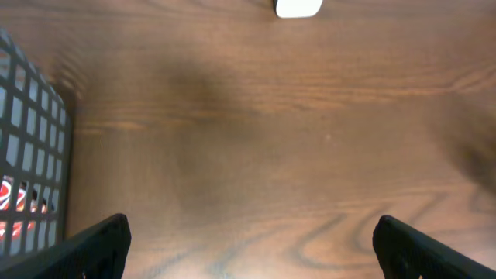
fingertip distance (the grey basket at (35, 123)): 27.3 centimetres.
